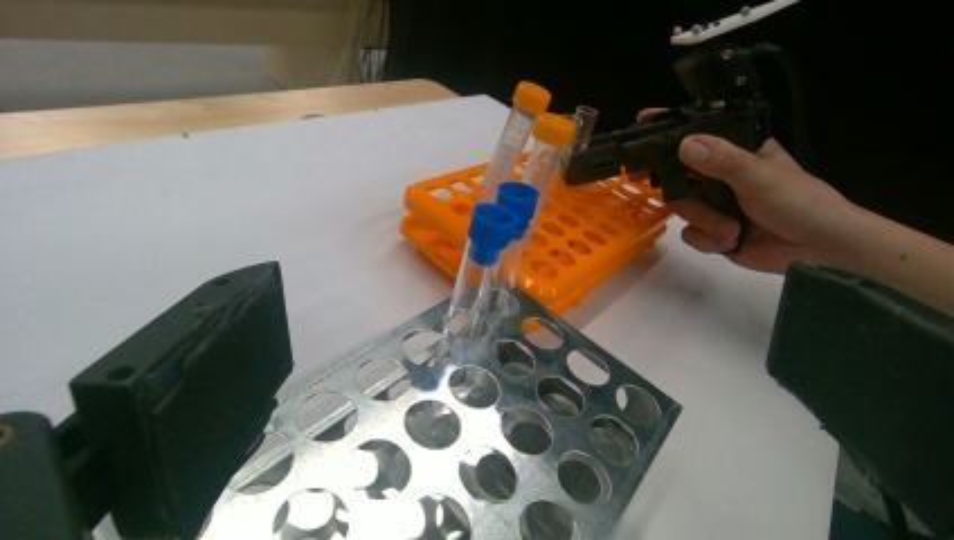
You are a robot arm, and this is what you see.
Would the cap at 491,219 make it through a 2.7cm-wide passage? -> Yes.
Guess how far the orange rack is from the lens. [cm] -> 36.3cm.
Tell me the distance between the cap at 491,219 and the orange rack at 601,219. [cm] -> Estimated: 20.6cm.
